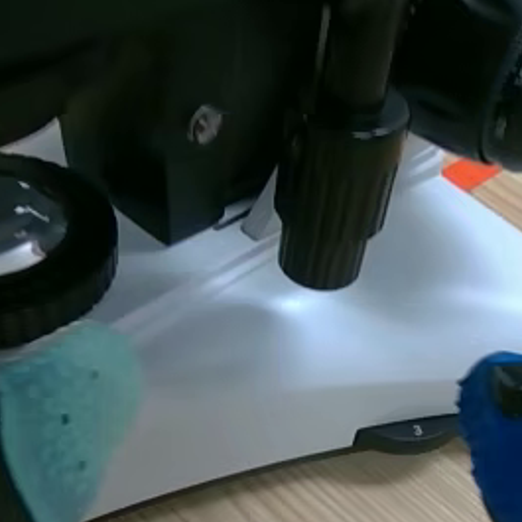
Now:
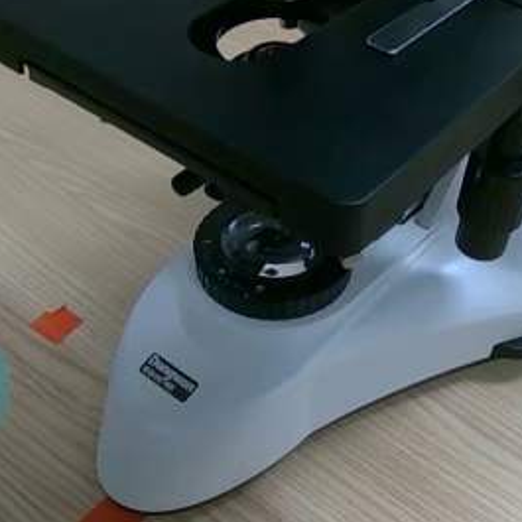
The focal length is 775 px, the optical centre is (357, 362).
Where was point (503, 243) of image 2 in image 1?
[356, 258]
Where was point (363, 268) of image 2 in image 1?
[132, 283]
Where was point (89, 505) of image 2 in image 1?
out of view
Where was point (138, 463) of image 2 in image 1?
out of view
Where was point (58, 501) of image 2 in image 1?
out of view
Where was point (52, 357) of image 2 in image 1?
out of view
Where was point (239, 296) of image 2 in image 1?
out of view
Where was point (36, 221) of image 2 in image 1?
out of view
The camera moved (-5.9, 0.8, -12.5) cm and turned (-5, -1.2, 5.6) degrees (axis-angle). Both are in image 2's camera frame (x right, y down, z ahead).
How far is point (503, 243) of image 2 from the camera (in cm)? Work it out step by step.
In image 1: (356, 258)
Lens distortion: small
Corrected for the turn = (356, 258) rotated by (5, 1.2, -5.6) degrees = (359, 188)
Disparity in x = 359 − 503 = -144 px
Pixels from centre = 359 − 357 = 2 px
Depth = (focal length × move right − pixels from centre × move ahead) ÷ disparity = (775 × (-5.9) − 2 × (-12.5)) ÷ (-144) = (-4572.5 − (-25)) ÷ (-144) = -4547.5 ÷ (-144) = 31.6 cm
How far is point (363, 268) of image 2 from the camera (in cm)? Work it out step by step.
In image 1: (132, 283)
Lens distortion: small
Corrected for the turn = (132, 283) rotated by (5, 1.2, -5.6) degrees = (137, 236)
Disparity in x = 137 − 363 = -226 px
Pixels from centre = 137 − 357 = -220 px
Depth = (focal length × move right − pixels from centre × move ahead) ÷ disparity = (775 × (-5.9) − (-220) × (-12.5)) ÷ (-226) = (-4572.5 − 2750) ÷ (-226) = -7322.5 ÷ (-226) = 32.4 cm
